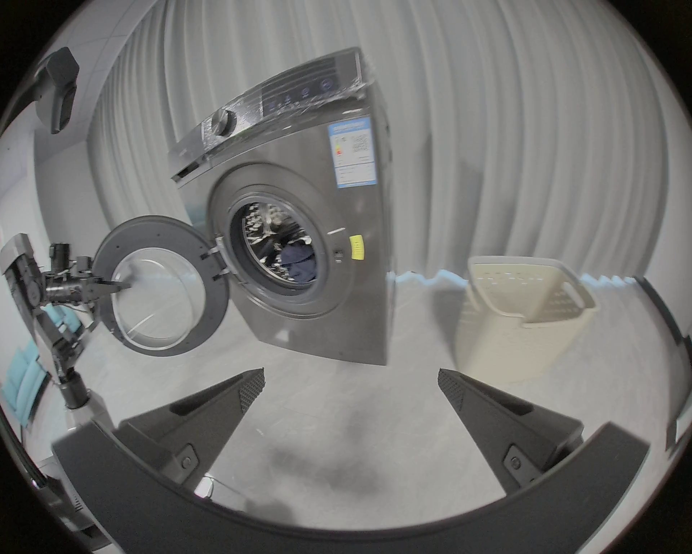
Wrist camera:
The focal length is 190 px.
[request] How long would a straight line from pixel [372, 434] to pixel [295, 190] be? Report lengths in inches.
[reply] 27.0 inches
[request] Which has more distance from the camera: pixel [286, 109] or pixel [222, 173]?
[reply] pixel [222, 173]
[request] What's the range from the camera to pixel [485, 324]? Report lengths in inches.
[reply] 15.0 inches
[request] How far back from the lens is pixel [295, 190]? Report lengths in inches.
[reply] 13.8 inches
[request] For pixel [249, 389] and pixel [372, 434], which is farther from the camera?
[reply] pixel [372, 434]
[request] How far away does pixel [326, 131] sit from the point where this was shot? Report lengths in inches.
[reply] 10.4 inches
